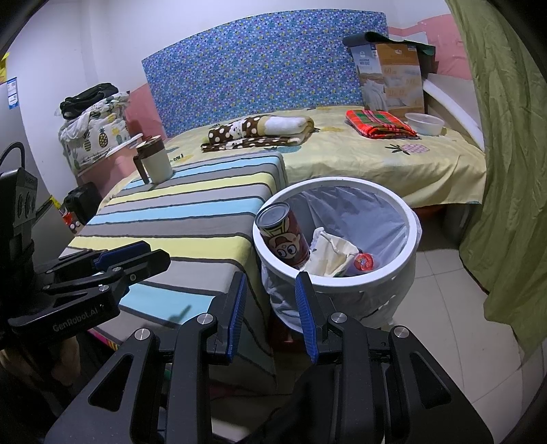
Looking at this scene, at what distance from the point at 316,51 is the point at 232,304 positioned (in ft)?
5.360

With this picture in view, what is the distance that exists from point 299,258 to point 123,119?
5.129 feet

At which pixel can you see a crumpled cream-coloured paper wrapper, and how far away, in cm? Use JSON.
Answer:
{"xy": [333, 256], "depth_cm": 28.3}

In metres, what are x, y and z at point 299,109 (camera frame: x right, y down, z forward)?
(0.238, -0.873, 1.376)

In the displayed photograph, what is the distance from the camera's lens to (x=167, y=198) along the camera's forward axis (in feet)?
1.553

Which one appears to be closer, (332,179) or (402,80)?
(332,179)

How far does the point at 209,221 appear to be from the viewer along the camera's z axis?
35.6cm

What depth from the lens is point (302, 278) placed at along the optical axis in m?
0.112

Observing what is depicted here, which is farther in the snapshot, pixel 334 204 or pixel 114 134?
pixel 114 134

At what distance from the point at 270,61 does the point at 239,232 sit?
145.5 cm

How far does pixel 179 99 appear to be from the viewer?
1381mm

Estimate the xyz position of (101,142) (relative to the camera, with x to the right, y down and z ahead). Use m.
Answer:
(-1.051, -0.539, 0.944)

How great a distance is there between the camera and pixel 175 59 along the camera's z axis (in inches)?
45.13

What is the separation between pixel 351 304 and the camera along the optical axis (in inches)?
8.82

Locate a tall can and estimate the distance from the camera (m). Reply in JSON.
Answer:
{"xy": [283, 237], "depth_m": 0.271}

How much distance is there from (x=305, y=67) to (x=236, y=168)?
1222 mm

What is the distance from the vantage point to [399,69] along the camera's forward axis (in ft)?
2.423

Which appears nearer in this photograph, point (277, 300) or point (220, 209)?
point (277, 300)

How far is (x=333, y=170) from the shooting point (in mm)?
632

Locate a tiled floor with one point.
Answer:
(444,324)
